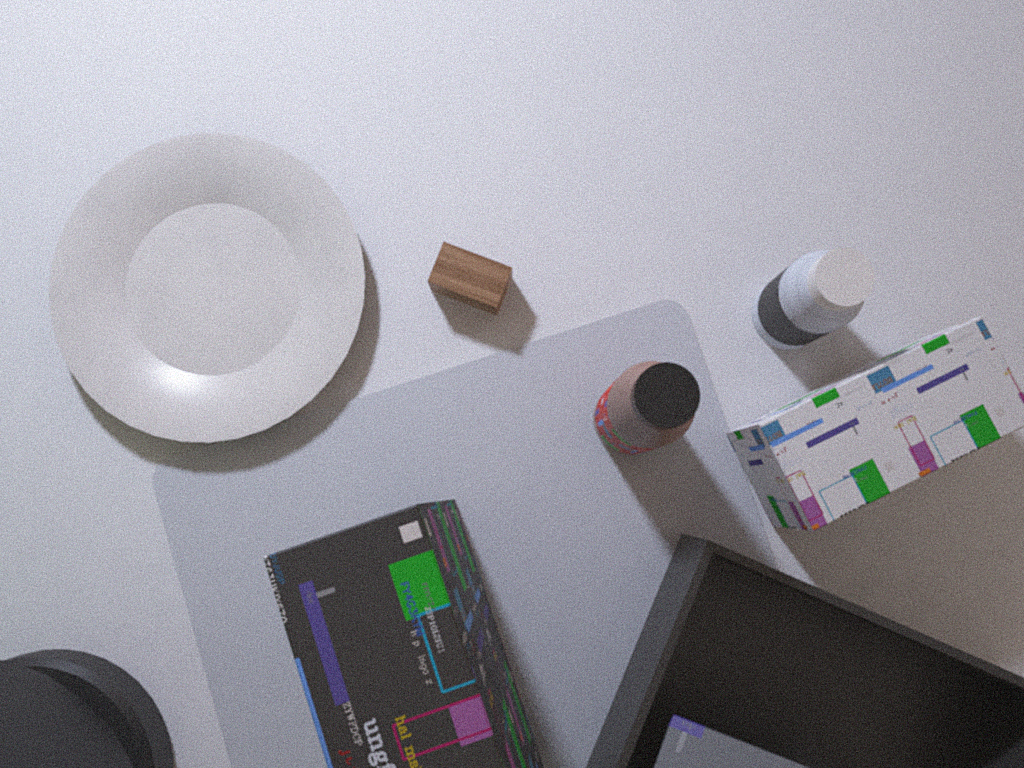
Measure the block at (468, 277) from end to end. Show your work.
Physical size ≈ 4.5 cm
Edge pixels: (434, 264), (506, 292)
Size in pixels = sqrt((506 - 434)^2 + (292 - 264)^2) = 77 px
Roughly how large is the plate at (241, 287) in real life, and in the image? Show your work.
Physical size ≈ 18.6 cm
Edge pixels: (49, 287), (363, 287)
Size in pixels = 363 - 49 = 314 px
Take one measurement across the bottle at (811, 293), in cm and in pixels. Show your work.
Physical size ≈ 4.1 cm
Edge pixels: (795, 261), (830, 331)
Size in pixels = sqrt((830 - 795)^2 + (331 - 261)^2) = 78 px
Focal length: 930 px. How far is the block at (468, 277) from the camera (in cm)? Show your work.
Distance = focal length * physical size / size in pixels = 930 * 4.5 / 77 = 54.4 cm
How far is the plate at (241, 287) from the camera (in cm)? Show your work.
Distance = focal length * physical size / size in pixels = 930 * 18.6 / 314 = 55.1 cm
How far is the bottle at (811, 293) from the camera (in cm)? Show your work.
Distance = focal length * physical size / size in pixels = 930 * 4.1 / 78 = 48.9 cm
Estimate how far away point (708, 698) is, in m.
0.536
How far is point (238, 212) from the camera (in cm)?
56.8
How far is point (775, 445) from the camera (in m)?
0.479
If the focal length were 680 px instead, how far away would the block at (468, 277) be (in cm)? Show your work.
Distance = focal length * physical size / size in pixels = 680 * 4.5 / 77 = 39.7 cm
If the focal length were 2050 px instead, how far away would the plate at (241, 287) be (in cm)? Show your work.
Distance = focal length * physical size / size in pixels = 2050 * 18.6 / 314 = 121.4 cm
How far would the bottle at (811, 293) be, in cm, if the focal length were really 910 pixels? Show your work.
Distance = focal length * physical size / size in pixels = 910 * 4.1 / 78 = 47.8 cm
